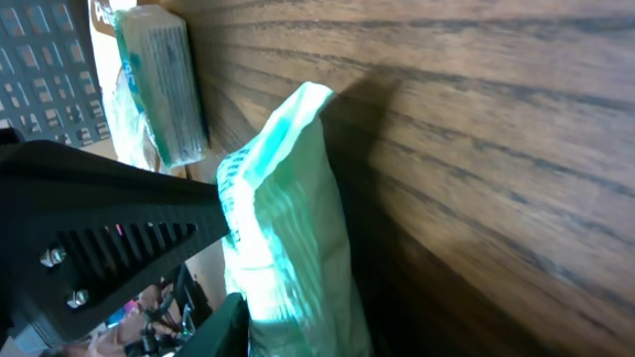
Work out which of point (324, 115) and point (450, 266) is closer to the camera. point (450, 266)
What depth does the camera see point (379, 56) at? 66 millimeters
Find the difference in distance from the camera, point (214, 71) versus point (409, 56). 92 millimeters
Estimate the true distance between point (291, 162) and point (409, 56). 30 millimeters
From this vantage point, how far off is point (291, 162)? 73 millimeters
Point (141, 142) is how far from the camera? 270 millimeters
